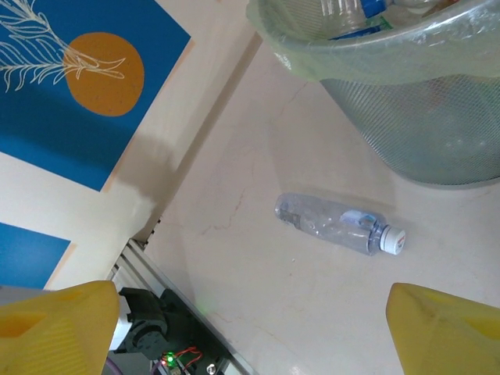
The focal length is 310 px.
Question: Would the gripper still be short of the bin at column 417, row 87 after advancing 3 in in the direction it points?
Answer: Yes.

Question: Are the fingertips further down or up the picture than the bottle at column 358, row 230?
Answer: Down.

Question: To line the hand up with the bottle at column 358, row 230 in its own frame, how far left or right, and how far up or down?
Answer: 5.4 in to the right, then 6.1 in down.

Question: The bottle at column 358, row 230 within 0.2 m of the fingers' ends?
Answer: No.

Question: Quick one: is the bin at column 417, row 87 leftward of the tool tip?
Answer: No.

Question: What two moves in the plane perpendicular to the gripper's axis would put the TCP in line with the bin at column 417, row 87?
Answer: 4.7 in to the right, then 1.5 in up.

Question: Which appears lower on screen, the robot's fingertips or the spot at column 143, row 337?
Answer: The spot at column 143, row 337.

